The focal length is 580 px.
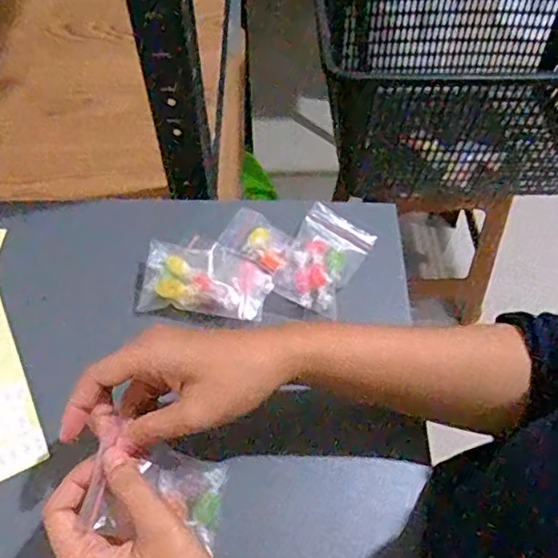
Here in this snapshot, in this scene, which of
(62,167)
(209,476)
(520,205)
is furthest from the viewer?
(520,205)

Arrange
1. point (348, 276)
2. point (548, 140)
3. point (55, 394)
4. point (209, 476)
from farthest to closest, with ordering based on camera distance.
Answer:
point (548, 140), point (348, 276), point (55, 394), point (209, 476)

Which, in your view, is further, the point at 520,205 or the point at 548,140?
the point at 520,205

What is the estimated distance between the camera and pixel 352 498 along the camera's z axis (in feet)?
1.219

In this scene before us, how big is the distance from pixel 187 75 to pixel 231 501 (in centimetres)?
30.7

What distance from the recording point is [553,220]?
3.716 ft

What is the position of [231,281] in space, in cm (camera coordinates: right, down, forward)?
(-3.6, 0.2, 44.1)

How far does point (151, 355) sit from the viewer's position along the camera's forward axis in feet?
1.016

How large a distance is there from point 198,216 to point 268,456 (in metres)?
0.218

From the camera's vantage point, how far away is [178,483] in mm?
345

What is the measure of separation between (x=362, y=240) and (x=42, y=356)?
0.265 metres

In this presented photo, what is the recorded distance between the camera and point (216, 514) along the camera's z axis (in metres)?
0.362

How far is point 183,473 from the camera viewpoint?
34.9cm

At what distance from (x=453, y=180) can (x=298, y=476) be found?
804 mm

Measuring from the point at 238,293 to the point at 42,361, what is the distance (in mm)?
151

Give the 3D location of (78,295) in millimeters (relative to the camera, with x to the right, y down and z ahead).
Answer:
(-160, 13, 459)

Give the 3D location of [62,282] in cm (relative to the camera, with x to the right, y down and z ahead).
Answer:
(-17.5, 0.3, 46.7)

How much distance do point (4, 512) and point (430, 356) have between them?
0.937 ft

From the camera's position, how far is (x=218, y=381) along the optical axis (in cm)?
31.1

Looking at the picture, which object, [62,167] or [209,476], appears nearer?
[209,476]

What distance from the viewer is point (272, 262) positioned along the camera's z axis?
45.3 centimetres

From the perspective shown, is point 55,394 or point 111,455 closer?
point 111,455

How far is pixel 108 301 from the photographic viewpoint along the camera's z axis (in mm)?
456
